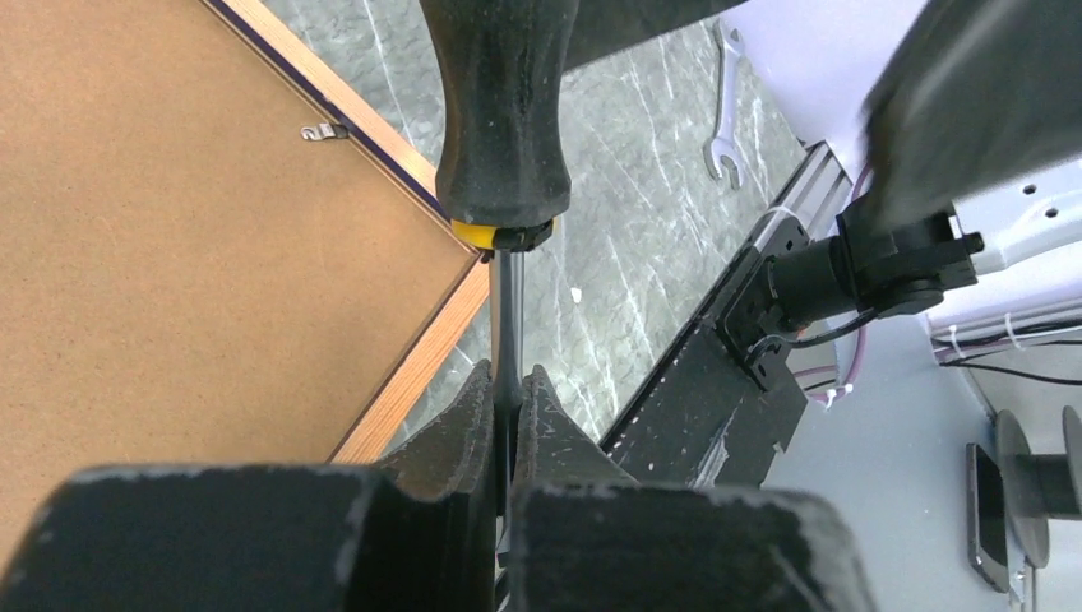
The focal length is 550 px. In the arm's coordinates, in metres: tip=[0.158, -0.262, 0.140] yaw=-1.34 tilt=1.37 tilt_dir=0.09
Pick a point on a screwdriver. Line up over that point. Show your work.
Screwdriver: pixel (498, 37)
Going straight down, the gripper lands at: (374, 438)
Gap right in the picture ≈ -0.055 m, ignoring height (the point only appears right of the landing spot because of the viewpoint)
Gap up in the picture ≈ 0.013 m
Picture right, in the arm's axes = (cos(yaw), sin(yaw)) = (cos(-1.34), sin(-1.34)) = (0.229, -0.973)
Picture up, in the arm's axes = (-sin(yaw), cos(yaw)) = (0.973, 0.229)
Move = gap right * picture right + gap up * picture up = -0.055 * (0.229, -0.973) + 0.013 * (0.973, 0.229) = (0.000, 0.056) m
Goal = tip + move = (0.158, -0.262) + (0.000, 0.056) = (0.158, -0.206) m
Distance to move = sqrt(0.000^2 + 0.056^2) = 0.056 m
Lined up to begin with (within 0.02 m)? 0.056 >= 0.02, so no
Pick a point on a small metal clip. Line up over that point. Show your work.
Small metal clip: pixel (328, 130)
Going straight down, the gripper lands at: (374, 438)
Gap right in the picture ≈ -0.044 m
Gap up in the picture ≈ 0.142 m
Picture right, in the arm's axes = (cos(yaw), sin(yaw)) = (cos(-1.34), sin(-1.34)) = (0.229, -0.973)
Picture up, in the arm's axes = (-sin(yaw), cos(yaw)) = (0.973, 0.229)
Move = gap right * picture right + gap up * picture up = -0.044 * (0.229, -0.973) + 0.142 * (0.973, 0.229) = (0.128, 0.075) m
Goal = tip + move = (0.158, -0.262) + (0.128, 0.075) = (0.286, -0.187) m
Distance to move = sqrt(0.128^2 + 0.075^2) = 0.148 m
Lined up to begin with (within 0.02 m)? 0.148 >= 0.02, so no
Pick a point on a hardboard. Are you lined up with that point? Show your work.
Hardboard: pixel (231, 268)
Going straight down, the gripper lands at: (374, 438)
Gap right in the picture ≈ -0.068 m
Gap up in the picture ≈ 0.060 m
Picture right, in the arm's axes = (cos(yaw), sin(yaw)) = (cos(-1.34), sin(-1.34)) = (0.229, -0.973)
Picture up, in the arm's axes = (-sin(yaw), cos(yaw)) = (0.973, 0.229)
Move = gap right * picture right + gap up * picture up = -0.068 * (0.229, -0.973) + 0.060 * (0.973, 0.229) = (0.043, 0.080) m
Goal = tip + move = (0.158, -0.262) + (0.043, 0.080) = (0.201, -0.182) m
Distance to move = sqrt(0.043^2 + 0.080^2) = 0.091 m
Lined up (within 0.02 m)? 0.091 >= 0.02, so no
